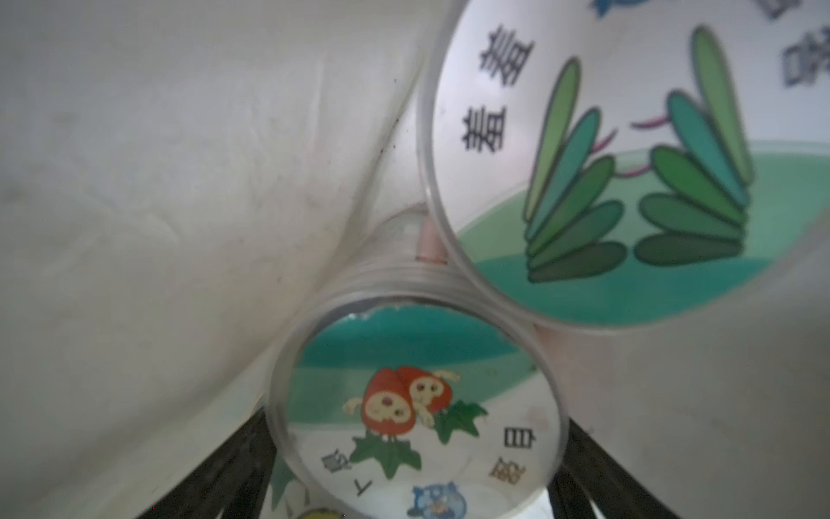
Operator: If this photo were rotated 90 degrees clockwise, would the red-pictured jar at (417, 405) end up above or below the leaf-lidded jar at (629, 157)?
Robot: Above
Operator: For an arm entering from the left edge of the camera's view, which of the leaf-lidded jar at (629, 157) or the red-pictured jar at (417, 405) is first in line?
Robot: The red-pictured jar
